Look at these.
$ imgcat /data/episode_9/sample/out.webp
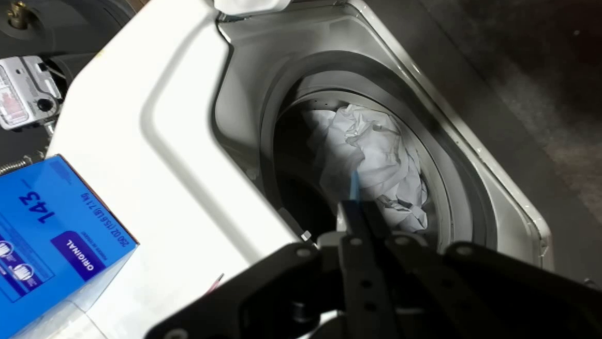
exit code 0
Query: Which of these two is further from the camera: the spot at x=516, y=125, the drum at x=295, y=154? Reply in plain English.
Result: The spot at x=516, y=125, I'd say.
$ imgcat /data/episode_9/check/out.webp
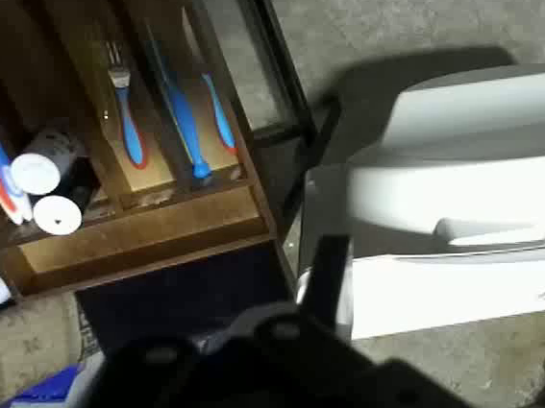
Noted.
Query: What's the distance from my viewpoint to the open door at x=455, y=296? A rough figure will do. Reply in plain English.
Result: Somewhere near 0.59 m.
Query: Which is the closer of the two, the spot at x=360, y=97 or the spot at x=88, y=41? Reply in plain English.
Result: The spot at x=88, y=41, by the look of it.
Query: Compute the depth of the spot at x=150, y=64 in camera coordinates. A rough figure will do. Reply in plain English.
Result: I'd say 0.71 m.
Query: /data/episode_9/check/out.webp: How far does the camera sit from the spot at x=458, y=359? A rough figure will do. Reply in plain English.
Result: 1.91 m from the camera.
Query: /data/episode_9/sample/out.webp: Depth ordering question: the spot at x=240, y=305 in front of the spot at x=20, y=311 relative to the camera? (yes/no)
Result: Yes
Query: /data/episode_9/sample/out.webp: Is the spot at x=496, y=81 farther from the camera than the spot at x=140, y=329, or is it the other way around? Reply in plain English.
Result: The spot at x=496, y=81 sits farther back.
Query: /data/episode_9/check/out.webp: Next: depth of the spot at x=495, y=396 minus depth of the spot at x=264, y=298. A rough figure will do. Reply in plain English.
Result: 1.12 m farther.
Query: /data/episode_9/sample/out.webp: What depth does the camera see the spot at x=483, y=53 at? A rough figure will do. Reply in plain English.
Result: About 1.06 m.
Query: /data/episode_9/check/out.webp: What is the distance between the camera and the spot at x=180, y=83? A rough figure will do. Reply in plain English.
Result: Roughly 0.72 m from the viewpoint.
